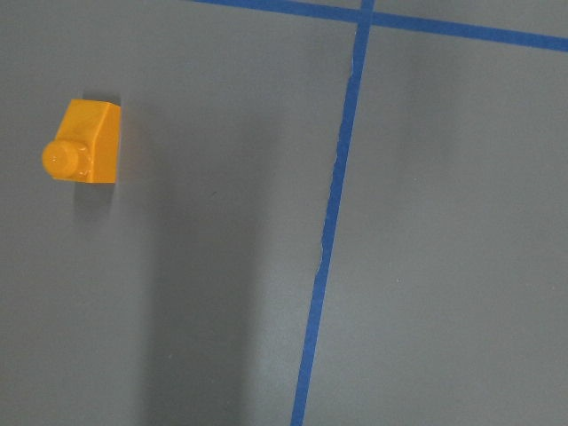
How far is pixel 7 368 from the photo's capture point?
355 millimetres

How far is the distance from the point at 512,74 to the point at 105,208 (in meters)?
0.34

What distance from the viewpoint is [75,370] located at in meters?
0.35

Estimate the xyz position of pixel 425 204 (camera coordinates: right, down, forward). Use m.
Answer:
(0.111, -0.006, 0.325)

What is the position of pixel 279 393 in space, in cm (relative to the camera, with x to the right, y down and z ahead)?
(-0.5, 15.3, 34.4)

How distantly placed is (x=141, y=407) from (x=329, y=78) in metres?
0.32

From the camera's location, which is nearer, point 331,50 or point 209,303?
point 331,50

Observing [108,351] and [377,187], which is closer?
[377,187]

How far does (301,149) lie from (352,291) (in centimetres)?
12.2

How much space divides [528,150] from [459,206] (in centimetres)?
6.7

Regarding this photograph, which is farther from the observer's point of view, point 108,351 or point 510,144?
point 108,351

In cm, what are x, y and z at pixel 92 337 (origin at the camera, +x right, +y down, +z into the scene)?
(-16.4, 10.7, 34.9)

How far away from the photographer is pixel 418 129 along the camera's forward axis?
321 mm

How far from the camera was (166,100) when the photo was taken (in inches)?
13.01

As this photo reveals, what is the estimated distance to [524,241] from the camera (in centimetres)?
32.3

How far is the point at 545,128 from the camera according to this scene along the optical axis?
1.036 feet

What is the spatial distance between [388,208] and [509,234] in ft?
0.32

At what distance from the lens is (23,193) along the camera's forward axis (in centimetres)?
34.3

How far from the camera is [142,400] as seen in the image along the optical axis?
1.152ft

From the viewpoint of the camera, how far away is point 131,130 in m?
0.33
